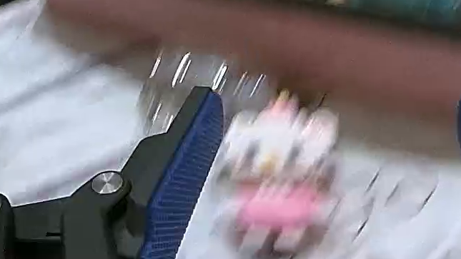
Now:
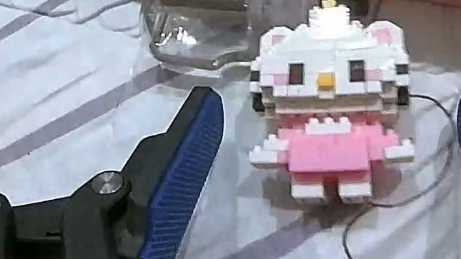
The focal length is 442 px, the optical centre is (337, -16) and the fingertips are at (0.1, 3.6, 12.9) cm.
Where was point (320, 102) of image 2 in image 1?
[269, 171]
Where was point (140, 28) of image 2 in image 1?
[138, 106]
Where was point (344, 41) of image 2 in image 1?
[287, 132]
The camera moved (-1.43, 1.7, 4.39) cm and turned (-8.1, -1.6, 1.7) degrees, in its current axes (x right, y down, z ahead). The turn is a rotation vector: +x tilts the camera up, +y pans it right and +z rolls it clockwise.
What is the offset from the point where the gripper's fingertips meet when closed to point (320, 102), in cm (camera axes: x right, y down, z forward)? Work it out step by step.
Match in image 1: (269, 171)
Lens distortion: too large to triangulate
Estimated depth ~ 10.4 cm
Right of the camera = (x - centre x) * depth / focal length = (320 - 337) * 10.4 / 442 = -0.4 cm
Down from the camera = (y - centre y) * depth / focal length = (102 - (-16)) * 10.4 / 442 = 2.8 cm
Offset = (right, down, depth) - fingertips = (-0.4, 2.8, 10.4) - (0.1, 3.6, 12.9) = (-0.5, -0.8, -2.5) cm
Between the fingers? maybe
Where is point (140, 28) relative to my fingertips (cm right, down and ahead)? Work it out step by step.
Match in image 1: (138, 106)
Lens distortion: too large to triangulate
Estimated depth ~ 15.1 cm
Right of the camera ~ -7.3 cm
Down from the camera ~ 1.6 cm
Offset = (right, down, depth) - fingertips = (-7.3, 1.6, 15.1) - (0.1, 3.6, 12.9) = (-7.4, -2.0, 2.2) cm
Between the fingers? no
